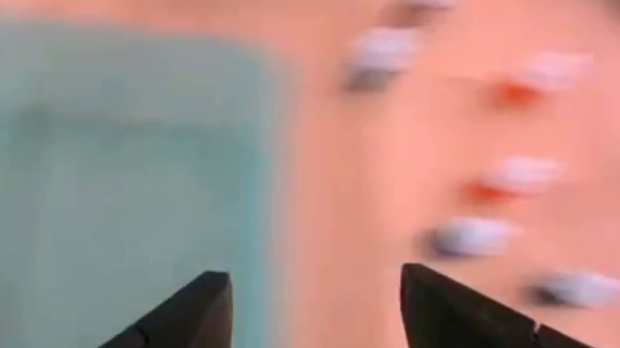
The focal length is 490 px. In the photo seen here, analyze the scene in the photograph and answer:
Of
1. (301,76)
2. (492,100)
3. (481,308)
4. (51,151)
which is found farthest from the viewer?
(492,100)

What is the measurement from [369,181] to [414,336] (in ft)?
0.593

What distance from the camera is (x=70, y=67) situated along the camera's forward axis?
0.248 m

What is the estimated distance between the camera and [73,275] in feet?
0.703

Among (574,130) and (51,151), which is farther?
(574,130)

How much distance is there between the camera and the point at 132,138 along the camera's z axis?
9.63 inches

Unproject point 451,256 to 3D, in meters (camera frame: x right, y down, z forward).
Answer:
(0.078, 0.046, 0.274)

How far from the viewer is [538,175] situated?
31.0 cm

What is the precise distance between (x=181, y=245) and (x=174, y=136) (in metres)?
0.058

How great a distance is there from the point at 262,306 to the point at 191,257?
4.2 cm

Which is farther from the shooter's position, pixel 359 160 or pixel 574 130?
pixel 574 130

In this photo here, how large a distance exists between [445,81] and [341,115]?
0.077 meters

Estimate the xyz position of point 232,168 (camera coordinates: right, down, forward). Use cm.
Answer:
(-4.2, -0.3, 25.5)

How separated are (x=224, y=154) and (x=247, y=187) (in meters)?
0.022

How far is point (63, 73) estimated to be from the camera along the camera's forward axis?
0.246 m

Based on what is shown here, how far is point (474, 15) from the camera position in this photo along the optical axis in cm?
34.1

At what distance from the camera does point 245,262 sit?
240 mm

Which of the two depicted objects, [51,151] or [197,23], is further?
[197,23]

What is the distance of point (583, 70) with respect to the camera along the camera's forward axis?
0.351 meters

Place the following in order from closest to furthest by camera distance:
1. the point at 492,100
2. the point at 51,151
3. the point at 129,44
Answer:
the point at 51,151, the point at 129,44, the point at 492,100

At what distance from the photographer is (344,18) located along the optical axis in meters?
0.310

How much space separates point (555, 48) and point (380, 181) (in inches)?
6.85

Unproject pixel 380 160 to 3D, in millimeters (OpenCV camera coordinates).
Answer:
(39, -7, 282)
